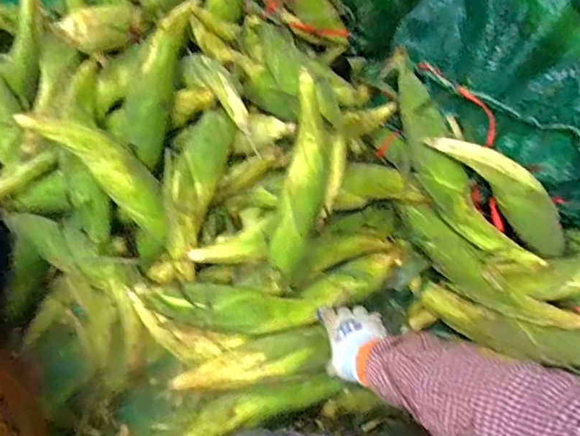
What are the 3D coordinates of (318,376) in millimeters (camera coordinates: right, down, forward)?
(46, 257, 779)

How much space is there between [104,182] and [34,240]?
182 mm

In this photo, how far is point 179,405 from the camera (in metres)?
0.80

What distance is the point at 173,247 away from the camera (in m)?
0.83

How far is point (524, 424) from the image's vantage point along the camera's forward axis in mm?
354

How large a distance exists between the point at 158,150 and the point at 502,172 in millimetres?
585

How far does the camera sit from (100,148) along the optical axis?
0.79 m

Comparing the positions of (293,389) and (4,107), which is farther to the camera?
(4,107)

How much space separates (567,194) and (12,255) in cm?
100.5

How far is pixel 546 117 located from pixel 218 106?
55.5 cm

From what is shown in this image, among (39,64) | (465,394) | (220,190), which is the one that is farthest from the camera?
(39,64)

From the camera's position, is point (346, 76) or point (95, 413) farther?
point (346, 76)

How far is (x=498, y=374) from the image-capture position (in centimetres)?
43.0

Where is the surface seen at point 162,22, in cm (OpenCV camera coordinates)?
(-22.4, -34.3, 83.9)

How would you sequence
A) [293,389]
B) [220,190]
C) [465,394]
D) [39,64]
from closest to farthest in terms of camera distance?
[465,394], [293,389], [220,190], [39,64]

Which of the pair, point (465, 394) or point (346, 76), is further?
point (346, 76)

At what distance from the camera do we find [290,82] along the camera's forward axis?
85.4cm

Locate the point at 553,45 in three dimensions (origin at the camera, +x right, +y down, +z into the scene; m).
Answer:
(0.448, -0.292, 0.825)

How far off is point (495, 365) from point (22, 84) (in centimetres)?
99.5

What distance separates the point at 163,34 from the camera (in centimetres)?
83.7

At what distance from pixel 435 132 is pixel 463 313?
30.8 centimetres

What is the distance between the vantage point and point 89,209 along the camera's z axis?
81.2cm

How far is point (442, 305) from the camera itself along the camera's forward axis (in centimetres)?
83.1
